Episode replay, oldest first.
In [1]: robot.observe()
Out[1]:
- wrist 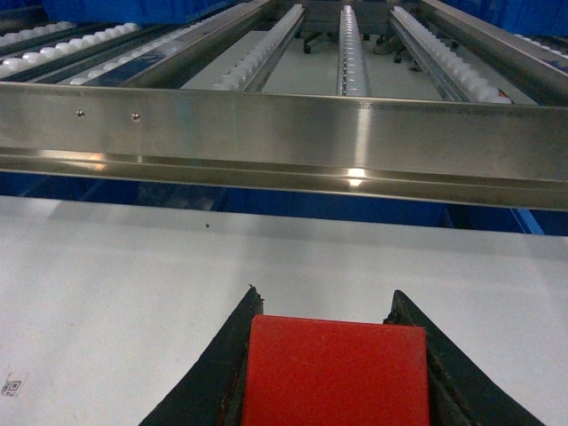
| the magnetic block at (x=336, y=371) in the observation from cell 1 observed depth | 7 cm. |
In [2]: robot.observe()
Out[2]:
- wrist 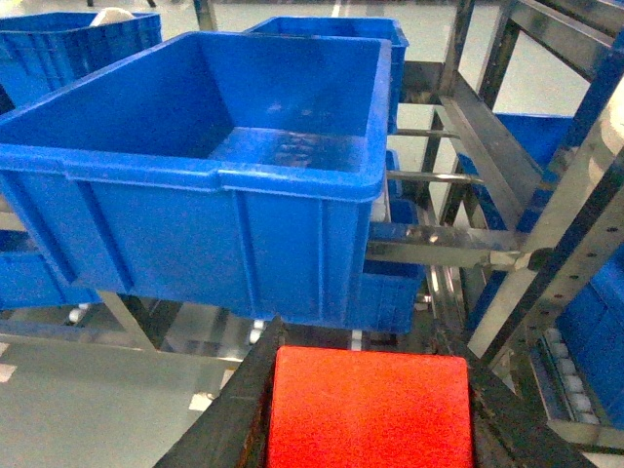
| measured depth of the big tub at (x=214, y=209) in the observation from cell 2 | 30 cm. |
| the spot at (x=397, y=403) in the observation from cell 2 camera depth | 7 cm. |
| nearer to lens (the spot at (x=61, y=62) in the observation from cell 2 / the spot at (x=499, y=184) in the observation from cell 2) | The spot at (x=499, y=184) in the observation from cell 2. |
